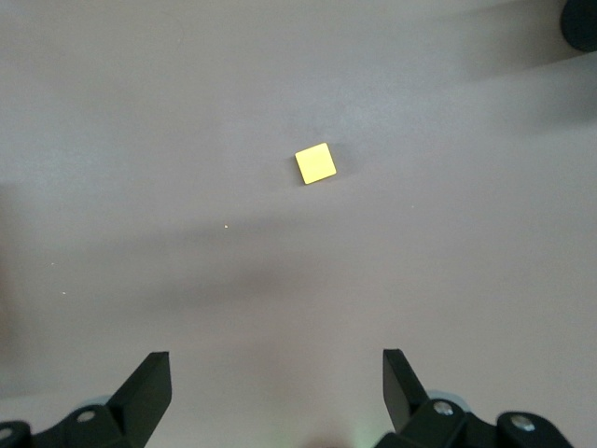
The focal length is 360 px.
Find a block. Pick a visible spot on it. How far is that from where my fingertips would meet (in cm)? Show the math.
Where the fingertips would meet: at (277, 356), depth ≈ 16.4 cm
Block: at (316, 162), depth ≈ 53.2 cm
Forward = object depth - fingertip depth = 53.2 - 16.4 = 36.8 cm
Right of the fingertips ≈ 3.4 cm
Down from the fingertips ≈ -15.2 cm
Straight-line distance = √(forward² + right² + down²) = √(36.8² + 3.4² + (-15.2)²) = 40.0 cm
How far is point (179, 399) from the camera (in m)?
0.66
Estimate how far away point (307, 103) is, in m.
0.56
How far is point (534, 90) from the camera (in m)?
0.55
